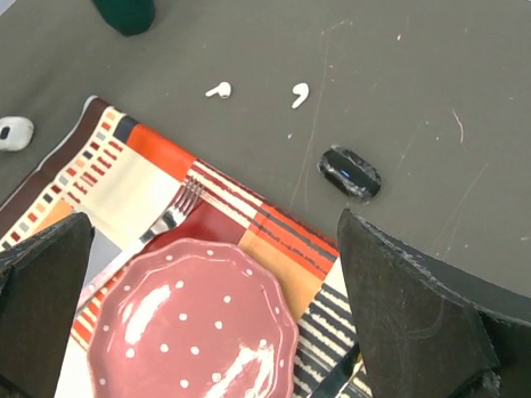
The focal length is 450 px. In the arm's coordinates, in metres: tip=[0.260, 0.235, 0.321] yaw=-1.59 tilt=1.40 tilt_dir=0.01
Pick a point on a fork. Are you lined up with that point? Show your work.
Fork: pixel (186, 197)
Where the gripper would land if it went straight down: (277, 345)
Offset right in the image ≈ -0.090 m
Offset up in the image ≈ 0.155 m
Image right, in the arm's axes = (cos(yaw), sin(yaw)) = (cos(-1.59), sin(-1.59)) = (-0.019, -1.000)
Image up, in the arm's axes = (-sin(yaw), cos(yaw)) = (1.000, -0.019)
Move = offset right · image right + offset up · image up = -0.090 · (-0.019, -1.000) + 0.155 · (1.000, -0.019) = (0.157, 0.087) m
Goal = tip + move = (0.260, 0.235) + (0.157, 0.087) = (0.417, 0.322) m
Distance to move = √(0.157² + 0.087²) = 0.179 m
Lined up (within 0.02 m)? 0.179 ≥ 0.02, so no
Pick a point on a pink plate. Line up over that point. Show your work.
Pink plate: pixel (194, 342)
Where the gripper would land if it went straight down: (277, 345)
Offset right in the image ≈ -0.078 m
Offset up in the image ≈ 0.006 m
Image right, in the arm's axes = (cos(yaw), sin(yaw)) = (cos(-1.59), sin(-1.59)) = (-0.019, -1.000)
Image up, in the arm's axes = (-sin(yaw), cos(yaw)) = (1.000, -0.019)
Move = offset right · image right + offset up · image up = -0.078 · (-0.019, -1.000) + 0.006 · (1.000, -0.019) = (0.007, 0.078) m
Goal = tip + move = (0.260, 0.235) + (0.007, 0.078) = (0.267, 0.313) m
Distance to move = √(0.007² + 0.078²) = 0.078 m
Already lined up (within 0.02 m)? 0.078 ≥ 0.02, so no
